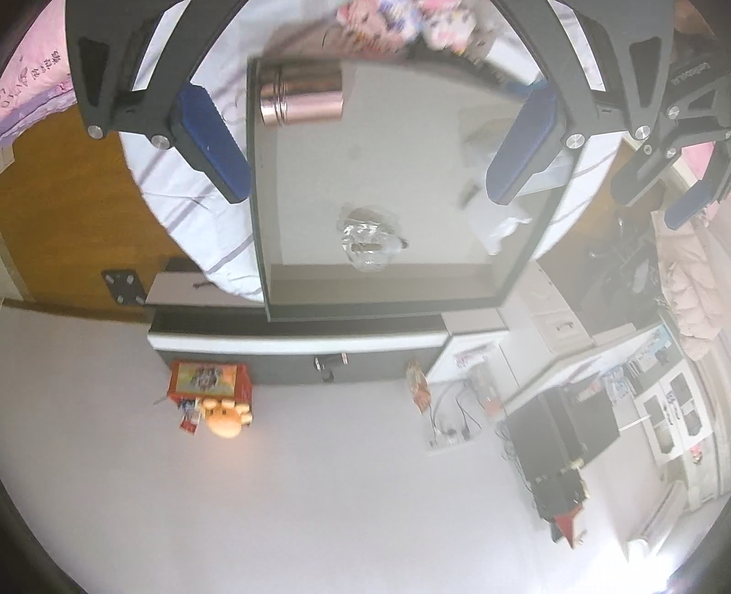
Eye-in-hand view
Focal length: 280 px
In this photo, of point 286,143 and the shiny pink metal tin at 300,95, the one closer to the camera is the shiny pink metal tin at 300,95.
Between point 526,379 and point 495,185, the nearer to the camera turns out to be point 495,185.
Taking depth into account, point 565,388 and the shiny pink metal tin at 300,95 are 148.5 centimetres apart.
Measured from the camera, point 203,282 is 99.3 centimetres away.
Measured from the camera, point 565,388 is 105.4 centimetres away.
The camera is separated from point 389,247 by 27.5 centimetres.
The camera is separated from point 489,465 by 101.6 centimetres.
